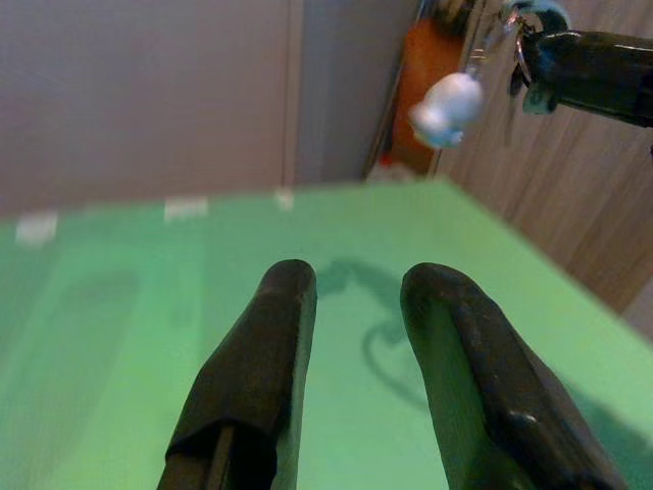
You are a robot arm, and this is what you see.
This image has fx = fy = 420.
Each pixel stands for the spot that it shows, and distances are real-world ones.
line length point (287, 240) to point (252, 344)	37.6 centimetres
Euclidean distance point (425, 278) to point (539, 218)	84.5 centimetres
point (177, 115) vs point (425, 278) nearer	Point (425, 278)
